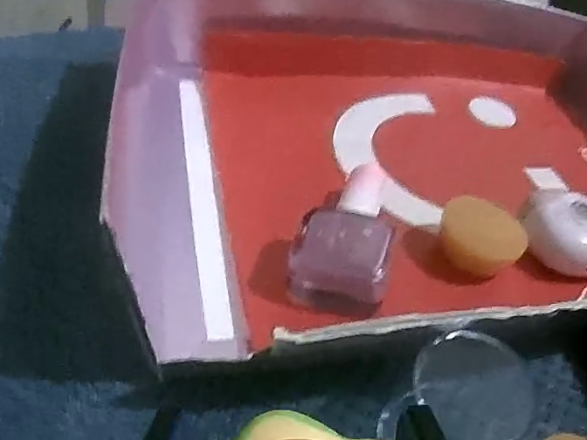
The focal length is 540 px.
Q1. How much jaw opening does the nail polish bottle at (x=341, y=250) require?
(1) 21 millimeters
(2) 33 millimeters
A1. 2

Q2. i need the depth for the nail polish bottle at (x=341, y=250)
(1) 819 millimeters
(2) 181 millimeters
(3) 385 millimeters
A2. 2

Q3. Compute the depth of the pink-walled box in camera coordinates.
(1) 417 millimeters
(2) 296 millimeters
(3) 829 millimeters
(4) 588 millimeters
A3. 2

